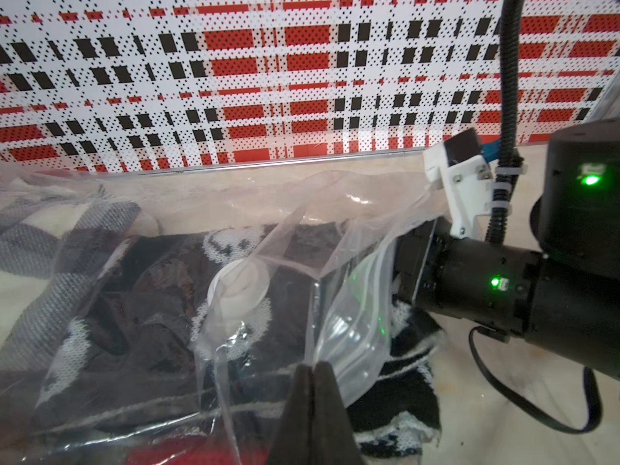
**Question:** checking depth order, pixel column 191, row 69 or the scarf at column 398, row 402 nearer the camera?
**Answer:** Closer: the scarf at column 398, row 402

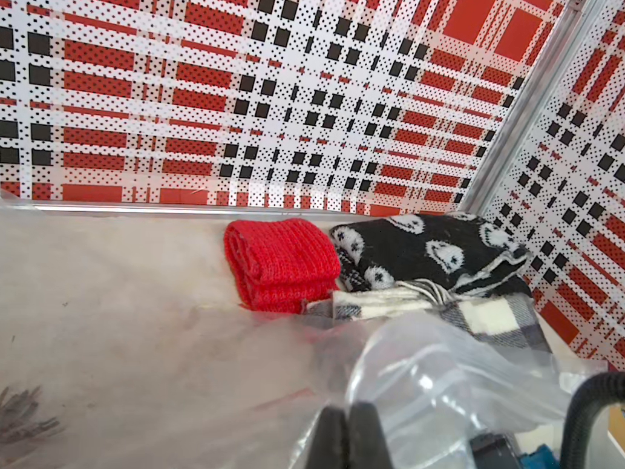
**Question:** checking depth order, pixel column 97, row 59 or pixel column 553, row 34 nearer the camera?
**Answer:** Closer: pixel column 97, row 59

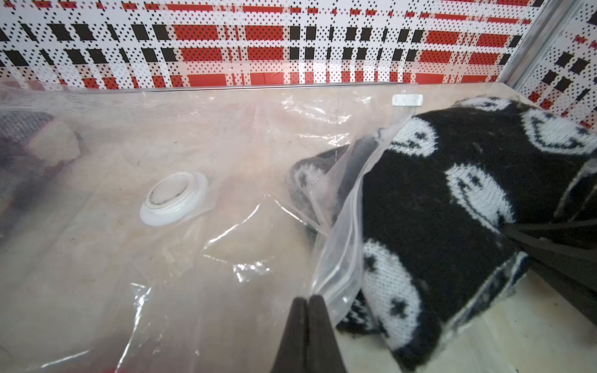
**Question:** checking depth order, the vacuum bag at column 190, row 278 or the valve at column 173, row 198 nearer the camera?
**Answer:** Closer: the vacuum bag

